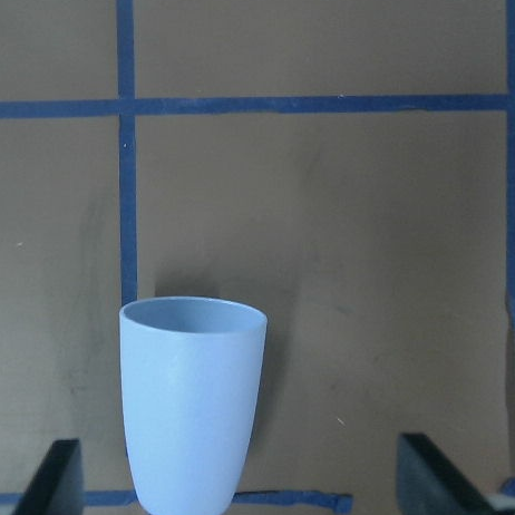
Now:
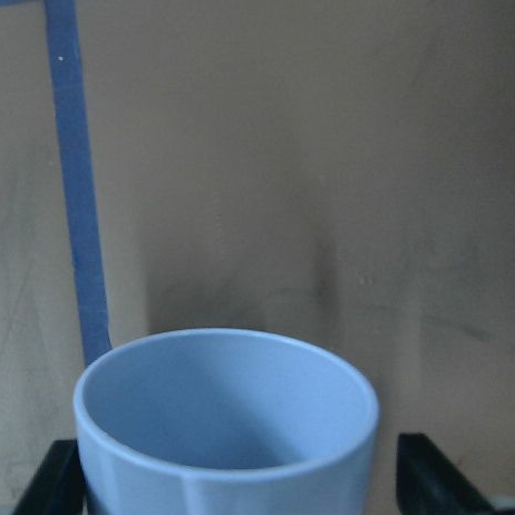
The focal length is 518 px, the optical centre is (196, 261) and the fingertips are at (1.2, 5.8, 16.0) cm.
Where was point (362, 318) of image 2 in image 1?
[277, 296]
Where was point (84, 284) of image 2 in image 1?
[125, 268]
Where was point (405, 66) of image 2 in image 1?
[304, 162]
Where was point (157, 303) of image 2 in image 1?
[164, 282]
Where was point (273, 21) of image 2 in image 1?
[238, 137]
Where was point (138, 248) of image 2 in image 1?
[157, 249]
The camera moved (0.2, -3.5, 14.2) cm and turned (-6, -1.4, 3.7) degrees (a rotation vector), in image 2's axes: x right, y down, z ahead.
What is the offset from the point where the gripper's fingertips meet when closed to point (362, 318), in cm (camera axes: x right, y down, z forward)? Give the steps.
Match in image 1: (277, 296)
Lens distortion: small
With the camera's turn undone = (277, 296) rotated by (6, 1.4, -3.7) degrees = (290, 236)
Shift in y = 236 − 318 = -82 px
Pixels from centre = 236 − 261 = -25 px
Depth = (focal length × move down − pixels from centre × move ahead) / shift = (518 × (-3.5) − (-25) × 14.2) / (-82) = (-1813 − (-355)) / (-82) = -1458 / (-82) = 17.8 cm
Right of the camera = (x − centre x) × depth / focal length = (362 − 196) × 17.8 / 518 = 5.7 cm
Down from the camera = (y − centre y) × depth / focal length = (318 − 261) × 17.8 / 518 = 2.0 cm
From the fingertips = (right, down, depth) − fingertips = (5.7, 2.0, 17.8) − (1.2, 5.8, 16.0) = (4.5, -3.8, 1.8) cm
Would closing now pinch that exact spot? no
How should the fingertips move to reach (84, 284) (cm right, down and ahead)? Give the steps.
Match in image 1: (125, 268)
Lens distortion: small
With the camera's turn undone = (125, 268) rotated by (6, 1.4, -3.7) degrees = (136, 218)
Shift in y = 218 − 284 = -66 px
Pixels from centre = 218 − 261 = -43 px
Depth = (focal length × move down − pixels from centre × move ahead) / shift = (518 × (-3.5) − (-43) × 14.2) / (-66) = (-1813 − (-610.6)) / (-66) = -1202.4 / (-66) = 18.2 cm
Right of the camera = (x − centre x) × depth / focal length = (84 − 196) × 18.2 / 518 = -3.9 cm
Down from the camera = (y − centre y) × depth / focal length = (284 − 261) × 18.2 / 518 = 0.8 cm
From the fingertips = (right, down, depth) − fingertips = (-3.9, 0.8, 18.2) − (1.2, 5.8, 16.0) = (-5.1, -5.0, 2.2) cm
Would closing now pinch that exact spot? no
